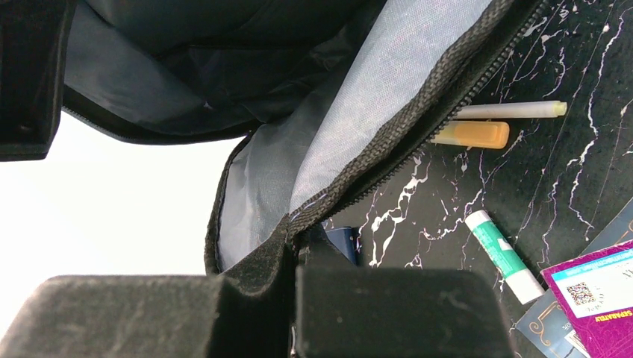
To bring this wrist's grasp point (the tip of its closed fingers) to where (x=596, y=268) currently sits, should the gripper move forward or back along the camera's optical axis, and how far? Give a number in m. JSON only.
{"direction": "forward", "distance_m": 0.046}

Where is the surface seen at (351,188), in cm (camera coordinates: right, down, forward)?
(1.1, 0.2, 10.2)

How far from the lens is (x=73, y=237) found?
0.584 metres

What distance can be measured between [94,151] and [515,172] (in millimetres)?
631

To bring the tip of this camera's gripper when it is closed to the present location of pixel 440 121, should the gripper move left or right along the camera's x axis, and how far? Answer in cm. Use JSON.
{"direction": "right", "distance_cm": 4.4}

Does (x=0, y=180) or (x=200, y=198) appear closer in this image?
(x=0, y=180)

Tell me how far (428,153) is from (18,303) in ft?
2.391

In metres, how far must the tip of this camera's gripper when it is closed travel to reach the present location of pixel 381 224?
0.267

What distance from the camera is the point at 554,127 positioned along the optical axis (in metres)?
0.259

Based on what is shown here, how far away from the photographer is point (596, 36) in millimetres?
243

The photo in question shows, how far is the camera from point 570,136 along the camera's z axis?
250 mm

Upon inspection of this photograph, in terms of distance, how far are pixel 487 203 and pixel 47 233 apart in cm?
68.6

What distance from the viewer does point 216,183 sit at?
70.1 centimetres

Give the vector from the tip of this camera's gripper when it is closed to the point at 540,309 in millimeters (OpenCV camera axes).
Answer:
(174, 78, 90)

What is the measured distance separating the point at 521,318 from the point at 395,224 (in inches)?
6.26

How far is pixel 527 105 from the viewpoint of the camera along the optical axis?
0.269 metres

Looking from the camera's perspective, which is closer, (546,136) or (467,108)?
(546,136)

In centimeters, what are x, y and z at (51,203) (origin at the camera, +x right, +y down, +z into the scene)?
(-45.8, 3.7, 55.0)

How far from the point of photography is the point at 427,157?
35.5cm

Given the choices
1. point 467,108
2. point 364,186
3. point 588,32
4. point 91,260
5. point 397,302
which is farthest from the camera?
point 91,260

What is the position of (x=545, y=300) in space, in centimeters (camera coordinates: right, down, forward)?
(16.9, 8.8, 23.7)

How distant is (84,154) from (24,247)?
18.9 centimetres

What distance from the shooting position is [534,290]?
24.6cm

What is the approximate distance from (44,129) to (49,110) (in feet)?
0.034

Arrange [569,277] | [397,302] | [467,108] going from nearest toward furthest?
1. [397,302]
2. [569,277]
3. [467,108]

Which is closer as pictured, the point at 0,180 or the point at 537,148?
the point at 537,148

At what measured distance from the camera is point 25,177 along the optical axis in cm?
52.1
